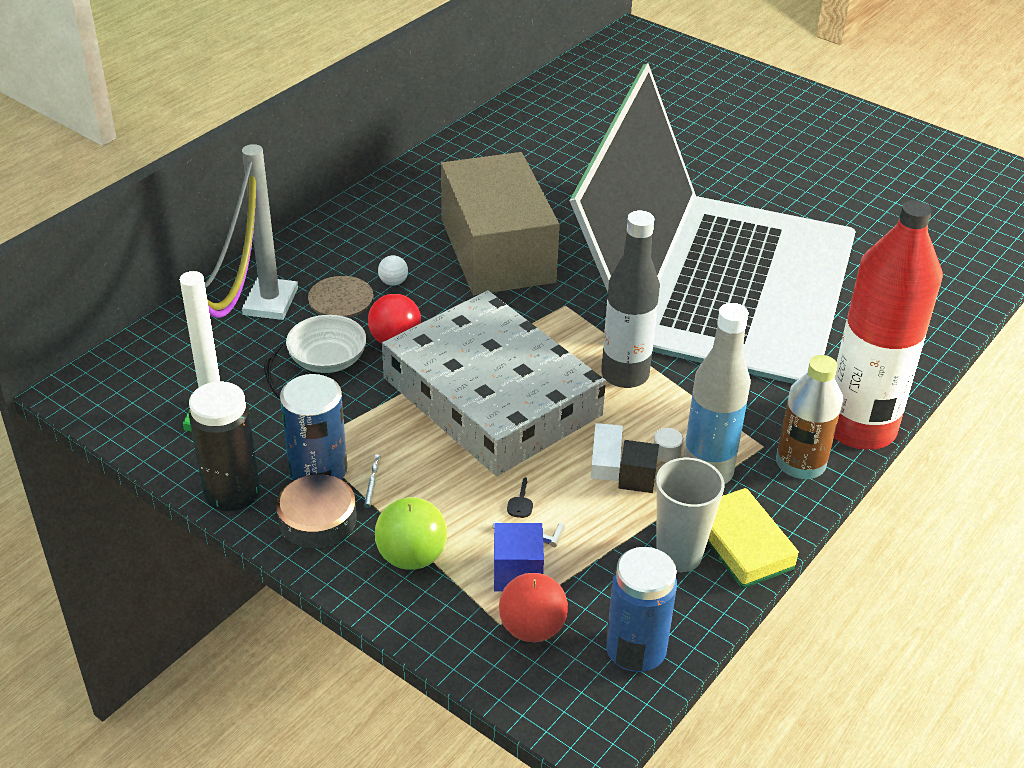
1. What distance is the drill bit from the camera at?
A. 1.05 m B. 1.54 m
B
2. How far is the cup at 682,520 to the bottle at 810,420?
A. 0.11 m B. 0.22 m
B
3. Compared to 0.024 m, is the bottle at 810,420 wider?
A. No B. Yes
B
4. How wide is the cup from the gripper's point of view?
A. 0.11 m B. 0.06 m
B
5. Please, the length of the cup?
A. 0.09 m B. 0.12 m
B
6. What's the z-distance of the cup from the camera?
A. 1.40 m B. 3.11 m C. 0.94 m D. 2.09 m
A
